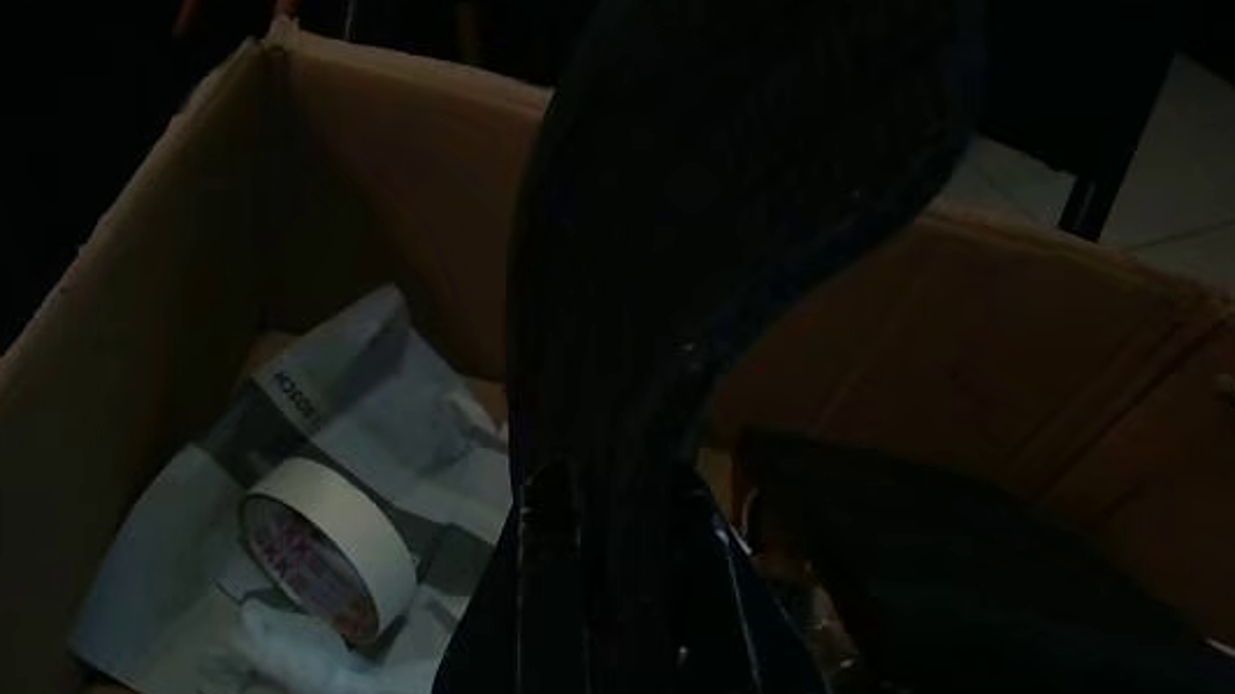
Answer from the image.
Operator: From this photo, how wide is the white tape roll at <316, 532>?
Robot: About 0.07 m.
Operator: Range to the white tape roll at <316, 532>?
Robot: About 0.37 m.
